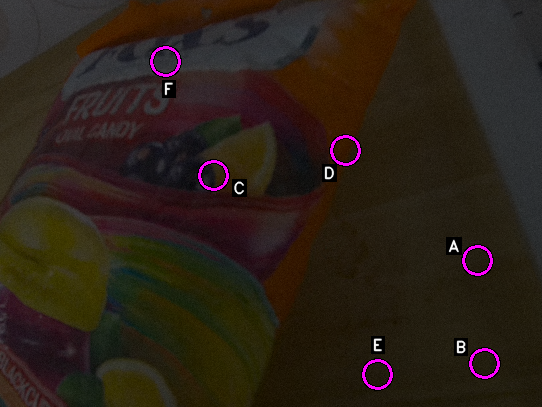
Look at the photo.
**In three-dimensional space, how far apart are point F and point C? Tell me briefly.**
1.6 inches or so.

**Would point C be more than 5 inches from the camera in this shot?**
Nope

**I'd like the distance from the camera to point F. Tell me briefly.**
Roughly 4.7 inches from the viewpoint.

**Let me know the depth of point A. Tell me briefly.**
Somewhere near 4.6 inches.

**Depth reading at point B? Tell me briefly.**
It's 4.2 inches away.

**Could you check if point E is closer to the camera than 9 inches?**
Yep

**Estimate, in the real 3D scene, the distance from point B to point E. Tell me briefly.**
0.8 inches

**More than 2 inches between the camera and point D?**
Yep

